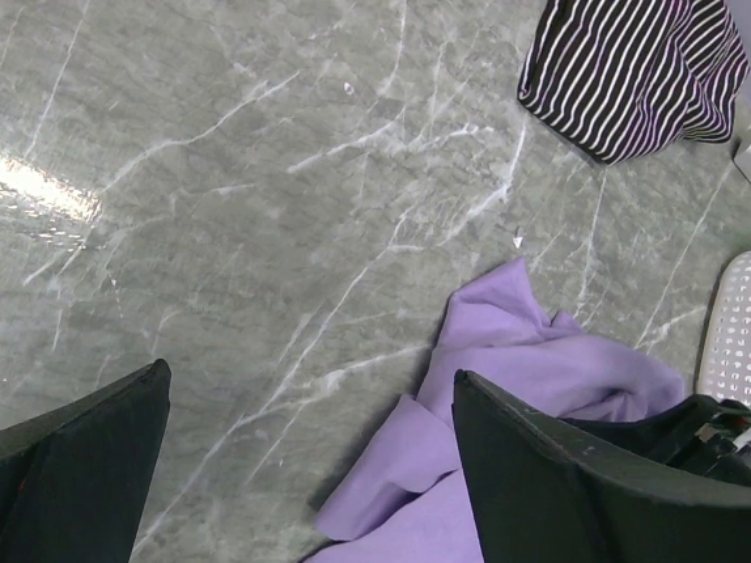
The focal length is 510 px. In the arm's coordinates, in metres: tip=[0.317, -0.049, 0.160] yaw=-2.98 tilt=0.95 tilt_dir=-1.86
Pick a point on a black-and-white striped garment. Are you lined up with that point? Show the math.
Black-and-white striped garment: at (627, 77)
Going straight down, the gripper lands at: (180, 334)
Error right in the image ≈ 0.340 m
Error up in the image ≈ 0.193 m
Image right, in the arm's axes = (cos(yaw), sin(yaw)) = (cos(-2.98), sin(-2.98)) = (-0.987, -0.161)
Image up, in the arm's axes = (-sin(yaw), cos(yaw)) = (0.161, -0.987)
Move = error right × image right + error up × image up = 0.340 × (-0.987, -0.161) + 0.193 × (0.161, -0.987) = (-0.305, -0.245) m
Target = tip + move = (0.317, -0.049) + (-0.305, -0.245) = (0.012, -0.294) m
Length of the move = √((-0.305)² + (-0.245)²) = 0.391 m
Lined up (within 0.02 m)? 0.391 ≥ 0.02, so no
